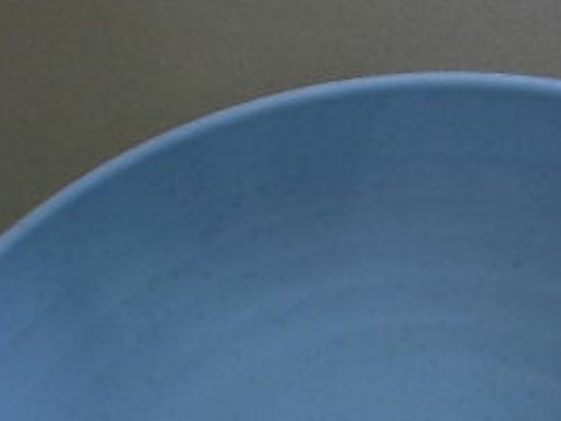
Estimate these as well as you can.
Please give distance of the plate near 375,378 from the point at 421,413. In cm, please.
1.1
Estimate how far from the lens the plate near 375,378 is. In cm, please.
17.7
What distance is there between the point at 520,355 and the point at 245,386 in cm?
5.1
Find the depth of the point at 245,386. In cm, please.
17.9
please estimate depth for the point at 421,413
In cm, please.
17.5
